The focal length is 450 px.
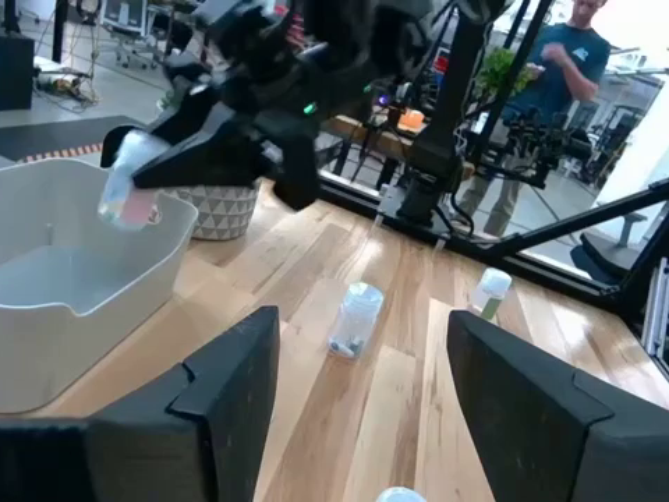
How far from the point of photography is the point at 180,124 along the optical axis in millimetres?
337

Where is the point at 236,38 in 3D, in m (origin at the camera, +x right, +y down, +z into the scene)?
(-0.064, -0.138, 0.293)

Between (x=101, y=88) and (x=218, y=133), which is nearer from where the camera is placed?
(x=218, y=133)

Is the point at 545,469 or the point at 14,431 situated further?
the point at 545,469

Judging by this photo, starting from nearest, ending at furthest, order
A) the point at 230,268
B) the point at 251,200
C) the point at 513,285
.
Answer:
the point at 230,268
the point at 251,200
the point at 513,285

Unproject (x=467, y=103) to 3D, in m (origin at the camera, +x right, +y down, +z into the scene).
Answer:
(0.196, -0.217, 0.667)

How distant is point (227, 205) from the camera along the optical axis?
510mm

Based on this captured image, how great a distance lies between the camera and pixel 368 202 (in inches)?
31.49

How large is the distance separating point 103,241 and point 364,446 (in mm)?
292

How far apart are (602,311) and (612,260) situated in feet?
5.304

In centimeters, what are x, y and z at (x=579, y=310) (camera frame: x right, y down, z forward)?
(37.9, 9.2, 69.9)

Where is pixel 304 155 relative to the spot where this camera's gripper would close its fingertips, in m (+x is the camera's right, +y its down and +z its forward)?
(-0.028, -0.080, 0.177)

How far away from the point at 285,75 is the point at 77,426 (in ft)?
1.051

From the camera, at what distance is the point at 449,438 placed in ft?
1.170

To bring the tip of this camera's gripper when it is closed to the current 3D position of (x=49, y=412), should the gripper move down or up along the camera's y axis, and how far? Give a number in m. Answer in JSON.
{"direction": "down", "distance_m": 0.077}

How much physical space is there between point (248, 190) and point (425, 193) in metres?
0.343

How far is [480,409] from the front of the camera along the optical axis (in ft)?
0.294

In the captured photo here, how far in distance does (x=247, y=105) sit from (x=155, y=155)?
0.242 feet

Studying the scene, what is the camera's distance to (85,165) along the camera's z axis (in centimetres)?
39.1

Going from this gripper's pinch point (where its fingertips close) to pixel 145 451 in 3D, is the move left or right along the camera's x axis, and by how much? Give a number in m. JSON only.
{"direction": "left", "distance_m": 0.028}

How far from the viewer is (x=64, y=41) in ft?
14.506

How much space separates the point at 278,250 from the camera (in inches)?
21.94

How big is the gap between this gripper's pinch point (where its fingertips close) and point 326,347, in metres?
0.310

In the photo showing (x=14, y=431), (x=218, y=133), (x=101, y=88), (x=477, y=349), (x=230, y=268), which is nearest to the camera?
(x=14, y=431)

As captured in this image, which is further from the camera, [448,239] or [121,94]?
[121,94]

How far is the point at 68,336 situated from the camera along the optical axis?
0.817 feet

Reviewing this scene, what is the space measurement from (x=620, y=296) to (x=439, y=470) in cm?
55.5
